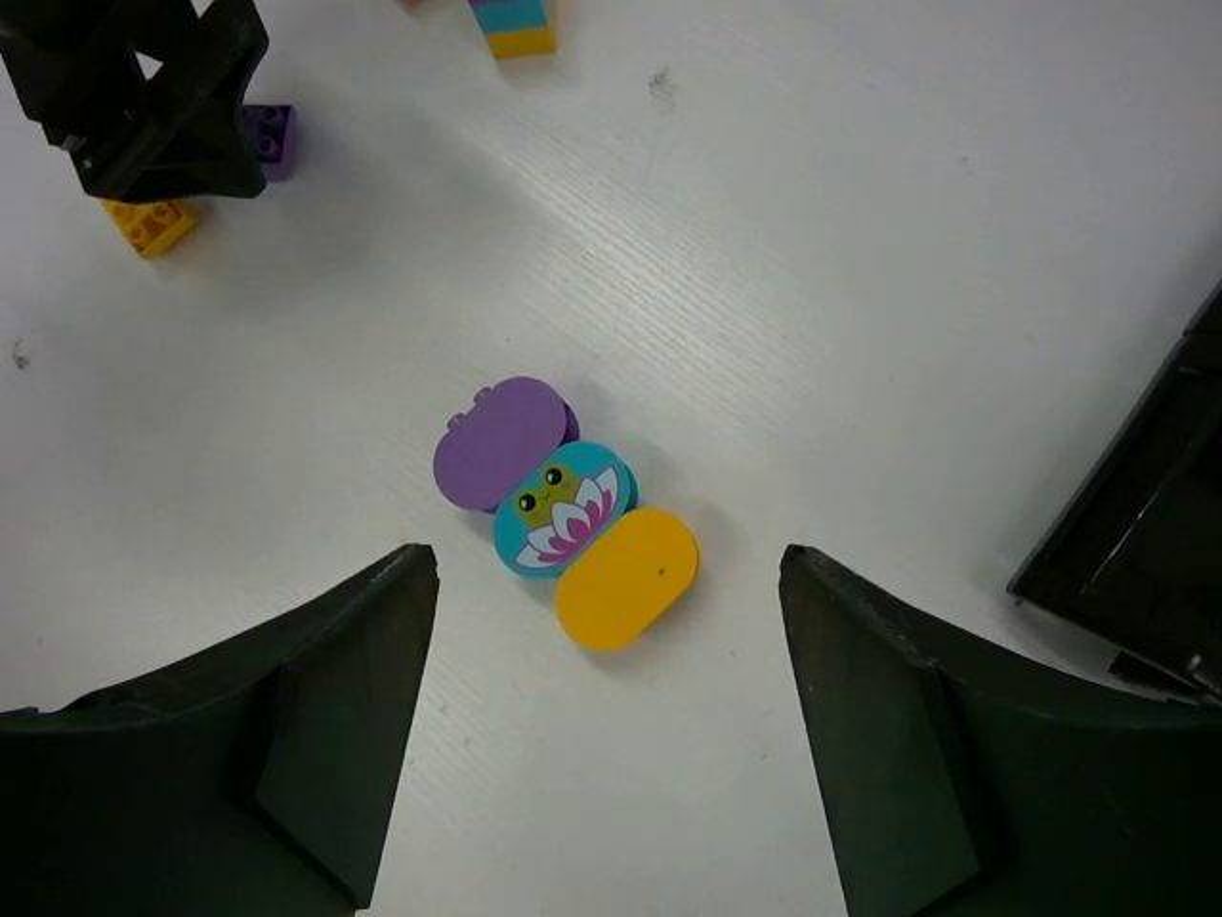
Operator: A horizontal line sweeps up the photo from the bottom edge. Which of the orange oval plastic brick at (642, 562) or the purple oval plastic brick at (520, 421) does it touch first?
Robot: the orange oval plastic brick
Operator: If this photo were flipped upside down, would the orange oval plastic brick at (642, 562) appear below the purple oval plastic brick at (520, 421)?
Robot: no
